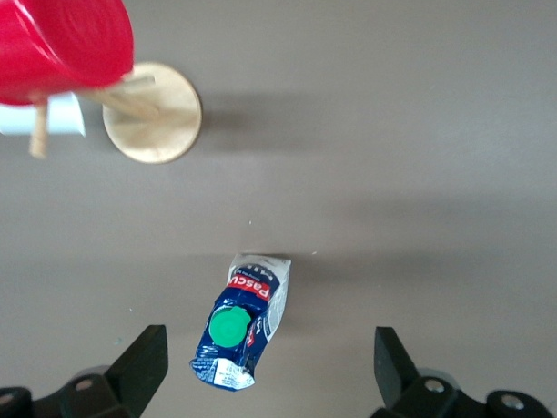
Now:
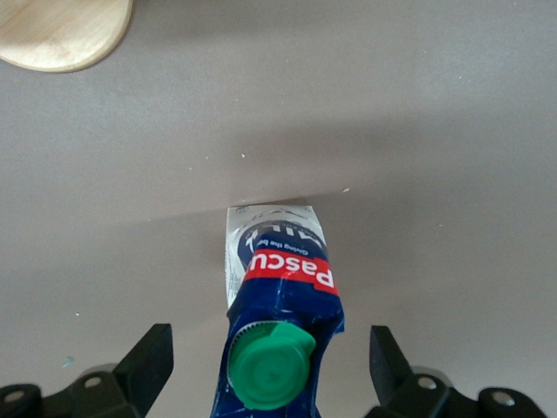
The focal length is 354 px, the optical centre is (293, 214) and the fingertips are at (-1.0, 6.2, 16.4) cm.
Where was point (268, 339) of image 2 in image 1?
[228, 313]
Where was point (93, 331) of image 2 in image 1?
[137, 322]
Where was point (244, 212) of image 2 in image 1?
[244, 258]
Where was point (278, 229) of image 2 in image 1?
[250, 267]
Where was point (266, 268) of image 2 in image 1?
[236, 283]
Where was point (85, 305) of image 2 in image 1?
[136, 304]
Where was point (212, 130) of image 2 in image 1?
[233, 205]
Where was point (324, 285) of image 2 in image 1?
[261, 295]
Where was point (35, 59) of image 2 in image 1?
[142, 156]
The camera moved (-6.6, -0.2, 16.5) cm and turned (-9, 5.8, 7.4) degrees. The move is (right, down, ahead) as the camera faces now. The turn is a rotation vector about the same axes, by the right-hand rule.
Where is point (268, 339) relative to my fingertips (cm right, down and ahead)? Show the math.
Match in image 1: (228, 313)
Lens distortion: small
Without the rotation = (228, 313) rotated by (9, -5.8, -7.4) degrees = (203, 266)
Disparity in y = 266 − 339 = -73 px
Pixels from centre = 266 − 214 = 52 px
Depth = (focal length × move down − pixels from centre × move ahead) / disparity = (354 × (-0.2) − 52 × 16.5) / (-73) = (-70.8 − 858) / (-73) = -928.8 / (-73) = 12.7 cm
Right of the camera = (x − centre x) × depth / focal length = (268 − 293) × 12.7 / 354 = -0.9 cm
Down from the camera = (y − centre y) × depth / focal length = (339 − 214) × 12.7 / 354 = 4.5 cm
From the fingertips = (right, down, depth) − fingertips = (-0.9, 4.5, 12.7) − (-1.0, 6.2, 16.4) = (0.1, -1.7, -3.7) cm
If I closed now, would that point be between the fingertips? no
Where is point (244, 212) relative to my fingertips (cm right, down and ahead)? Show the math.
Match in image 1: (244, 258)
Lens distortion: small
Without the rotation = (244, 258) rotated by (9, -5.8, -7.4) degrees = (210, 211)
Disparity in x = 210 − 244 = -34 px
Pixels from centre = 210 − 293 = -83 px
Depth = (focal length × move right − pixels from centre × move ahead) / disparity = (354 × (-6.6) − (-83) × 16.5) / (-34) = (-2336.4 − (-1369.5)) / (-34) = -966.9 / (-34) = 28.4 cm
Right of the camera = (x − centre x) × depth / focal length = (244 − 293) × 28.4 / 354 = -3.9 cm
Down from the camera = (y − centre y) × depth / focal length = (212 − 214) × 28.4 / 354 = -0.2 cm
From the fingertips = (right, down, depth) − fingertips = (-3.9, -0.2, 28.4) − (-1.0, 6.2, 16.4) = (-2.9, -6.4, 12.0) cm
If I closed now, would that point be between the fingertips? no
